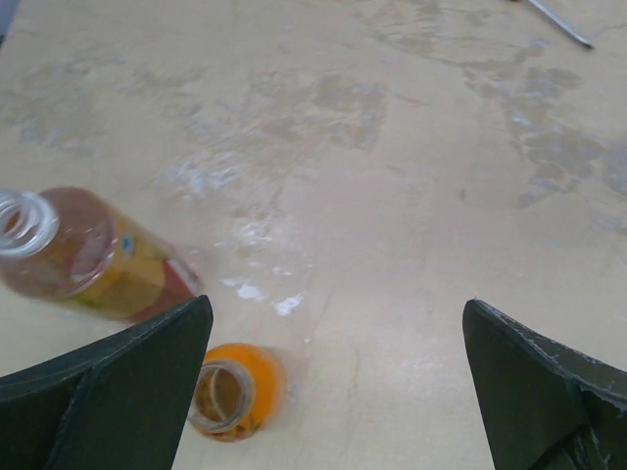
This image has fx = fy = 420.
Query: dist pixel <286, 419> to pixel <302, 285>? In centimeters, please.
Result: I get 11.0 cm.
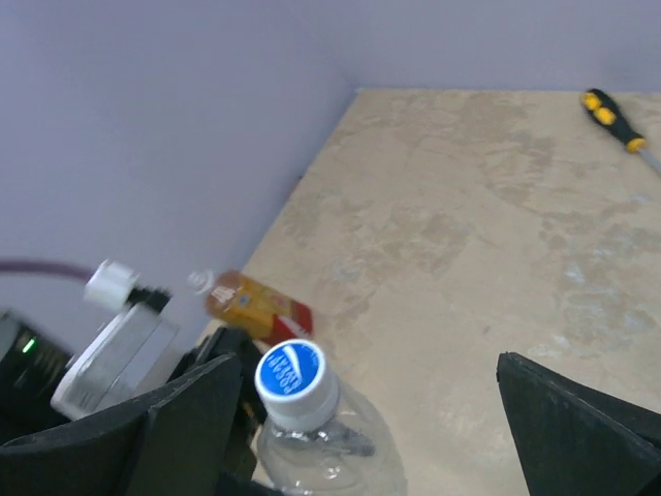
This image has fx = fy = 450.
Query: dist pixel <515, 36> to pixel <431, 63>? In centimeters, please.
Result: I get 16.9 cm.
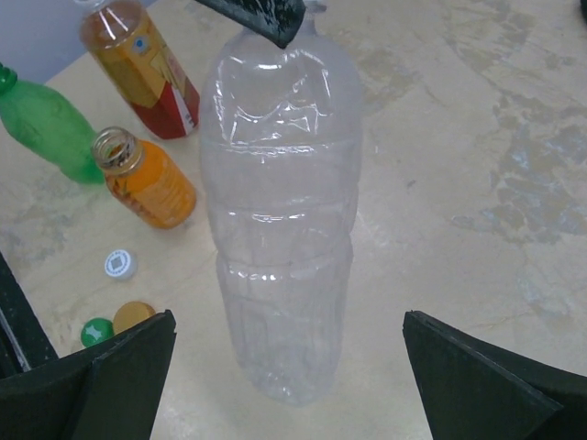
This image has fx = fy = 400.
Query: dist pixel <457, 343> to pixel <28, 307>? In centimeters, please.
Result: I get 45.8 cm.
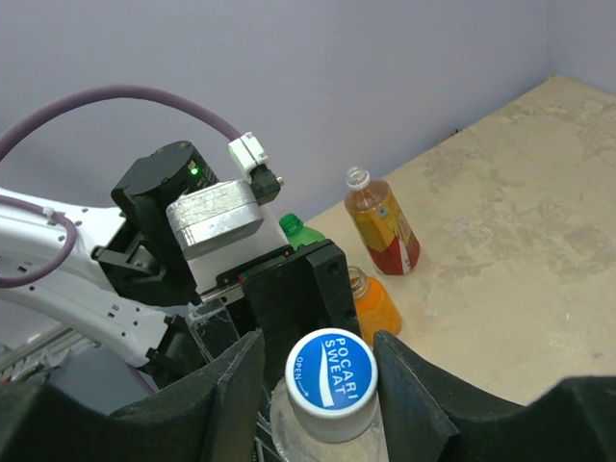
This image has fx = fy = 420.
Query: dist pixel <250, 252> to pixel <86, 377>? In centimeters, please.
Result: I get 72.9 cm.
